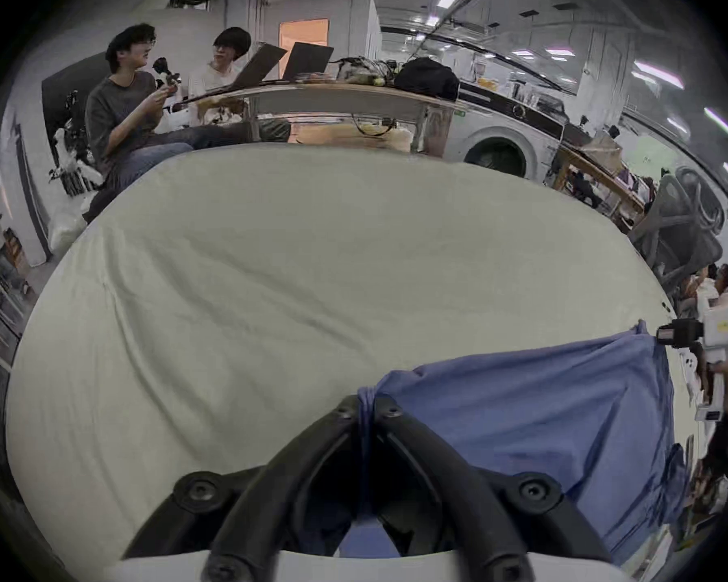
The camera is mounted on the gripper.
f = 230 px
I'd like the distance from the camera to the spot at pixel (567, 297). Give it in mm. around 268 mm
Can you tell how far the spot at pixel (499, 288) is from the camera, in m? around 0.264 m
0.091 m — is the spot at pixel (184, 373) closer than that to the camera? no
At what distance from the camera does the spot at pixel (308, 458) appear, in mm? around 62 mm
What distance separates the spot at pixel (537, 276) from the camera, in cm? around 28.8 cm
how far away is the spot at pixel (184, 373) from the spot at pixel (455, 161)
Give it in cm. around 80.2 cm
